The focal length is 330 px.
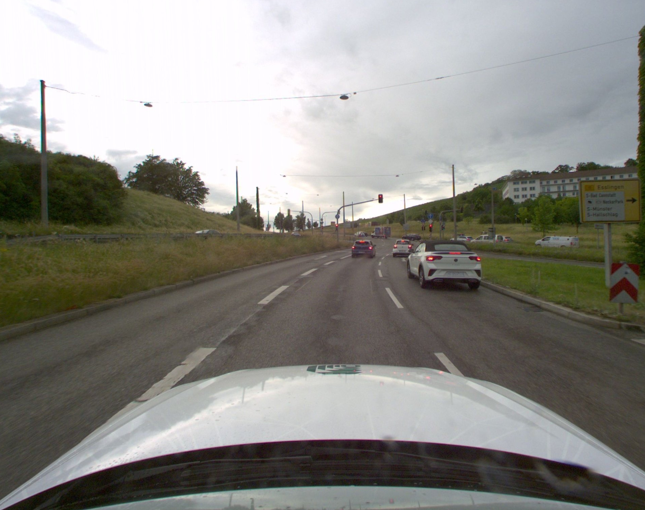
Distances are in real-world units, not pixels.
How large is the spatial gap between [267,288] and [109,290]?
403 centimetres

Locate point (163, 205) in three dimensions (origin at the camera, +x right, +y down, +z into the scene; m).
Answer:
(-23.40, -7.21, 48.45)

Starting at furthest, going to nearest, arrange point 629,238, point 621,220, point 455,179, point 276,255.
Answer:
point 455,179 → point 276,255 → point 629,238 → point 621,220

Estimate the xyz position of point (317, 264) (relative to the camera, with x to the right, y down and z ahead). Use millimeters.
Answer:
(-260, 545, 19019)

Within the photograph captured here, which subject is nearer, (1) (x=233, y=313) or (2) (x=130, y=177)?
(1) (x=233, y=313)

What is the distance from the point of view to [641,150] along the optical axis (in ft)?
49.5

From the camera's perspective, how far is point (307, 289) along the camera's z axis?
33.8 ft

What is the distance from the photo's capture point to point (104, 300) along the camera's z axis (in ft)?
25.4

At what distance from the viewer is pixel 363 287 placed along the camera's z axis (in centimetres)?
1047

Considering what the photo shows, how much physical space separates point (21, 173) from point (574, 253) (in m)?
45.5

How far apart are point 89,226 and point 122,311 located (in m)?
25.4

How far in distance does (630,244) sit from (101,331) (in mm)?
20009

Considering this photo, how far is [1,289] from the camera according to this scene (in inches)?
221

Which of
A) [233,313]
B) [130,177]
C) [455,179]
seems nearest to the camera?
[233,313]

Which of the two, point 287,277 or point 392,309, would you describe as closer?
point 392,309

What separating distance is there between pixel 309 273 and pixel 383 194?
27116mm

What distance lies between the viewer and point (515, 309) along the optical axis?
7182 millimetres

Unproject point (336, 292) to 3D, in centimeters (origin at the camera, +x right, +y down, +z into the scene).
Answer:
(41, 106, 953)

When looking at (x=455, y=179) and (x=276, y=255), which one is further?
(x=455, y=179)

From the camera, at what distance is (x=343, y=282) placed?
11.4m

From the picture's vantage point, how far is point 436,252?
9.74 meters

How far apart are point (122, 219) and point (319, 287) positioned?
31.9 metres

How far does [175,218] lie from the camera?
139ft
